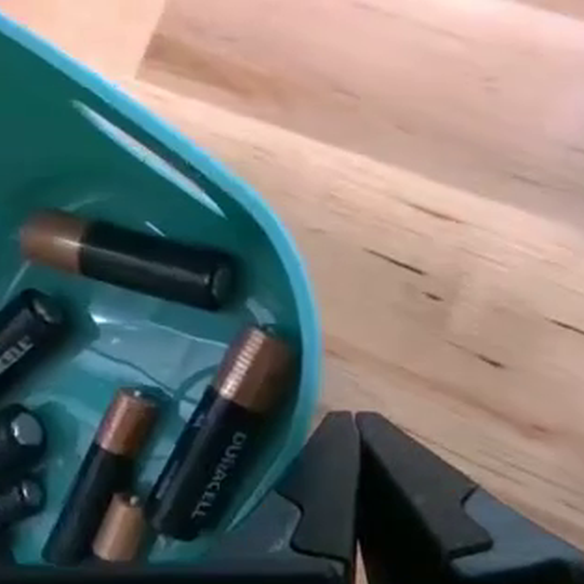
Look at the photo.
(1) Looking at this image, is the black-and-copper battery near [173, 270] too wide for a gripper whose fingers open to 2.7 cm? Answer in JSON.
Solution: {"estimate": false}
(2) Move the black-and-copper battery, not the camera: which way, horizontally, gets it centred in the image? Answer in JSON.
Solution: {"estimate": "right"}
